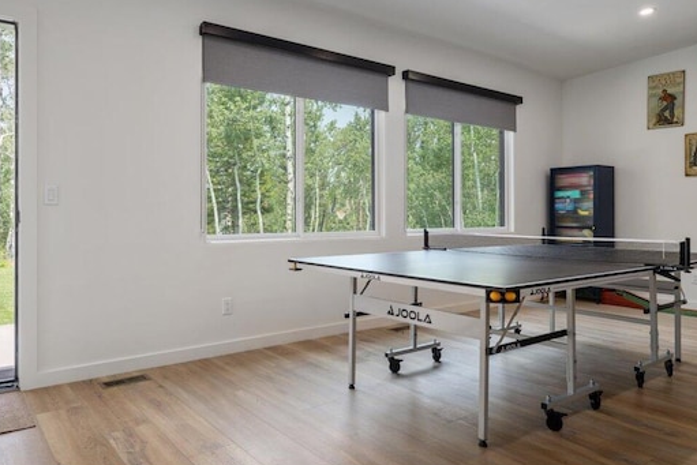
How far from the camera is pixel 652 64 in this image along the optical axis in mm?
6199

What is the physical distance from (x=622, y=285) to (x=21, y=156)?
4.15m

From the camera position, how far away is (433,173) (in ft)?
18.6

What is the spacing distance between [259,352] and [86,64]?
2.36 metres

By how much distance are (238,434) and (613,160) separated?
5.92 meters

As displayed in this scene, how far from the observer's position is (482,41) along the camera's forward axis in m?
5.48

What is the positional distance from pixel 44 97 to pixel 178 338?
1.82 meters

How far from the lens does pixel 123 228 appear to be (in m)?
3.43

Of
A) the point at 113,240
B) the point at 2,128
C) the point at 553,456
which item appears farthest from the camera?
the point at 2,128

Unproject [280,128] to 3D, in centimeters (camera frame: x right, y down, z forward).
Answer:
(-59, -89, 439)

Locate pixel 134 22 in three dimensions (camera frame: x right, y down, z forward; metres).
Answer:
(-1.47, -1.44, 3.45)

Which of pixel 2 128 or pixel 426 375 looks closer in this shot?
pixel 426 375

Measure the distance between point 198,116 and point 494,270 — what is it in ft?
7.88

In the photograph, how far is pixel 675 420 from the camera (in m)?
2.78

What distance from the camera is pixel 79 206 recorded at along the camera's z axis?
3.25 metres

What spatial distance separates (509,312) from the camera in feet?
18.0

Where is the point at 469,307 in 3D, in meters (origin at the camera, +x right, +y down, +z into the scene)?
(1.33, 0.83, 5.78)

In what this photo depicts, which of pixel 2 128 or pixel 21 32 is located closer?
pixel 21 32

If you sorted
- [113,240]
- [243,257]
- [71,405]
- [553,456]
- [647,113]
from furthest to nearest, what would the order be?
[647,113] → [243,257] → [113,240] → [71,405] → [553,456]

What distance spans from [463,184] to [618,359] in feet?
8.72

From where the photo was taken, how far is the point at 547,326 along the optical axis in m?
4.85

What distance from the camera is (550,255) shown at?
11.6ft

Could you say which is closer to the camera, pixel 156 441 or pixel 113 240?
pixel 156 441
